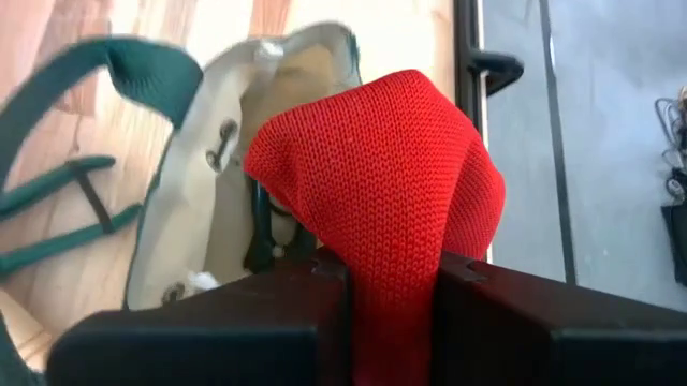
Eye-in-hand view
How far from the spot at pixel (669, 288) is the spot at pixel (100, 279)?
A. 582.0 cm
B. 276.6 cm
B

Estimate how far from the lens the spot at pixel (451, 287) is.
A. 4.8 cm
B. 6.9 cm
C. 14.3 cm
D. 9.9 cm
B

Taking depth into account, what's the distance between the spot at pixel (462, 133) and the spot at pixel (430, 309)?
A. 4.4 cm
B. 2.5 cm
A

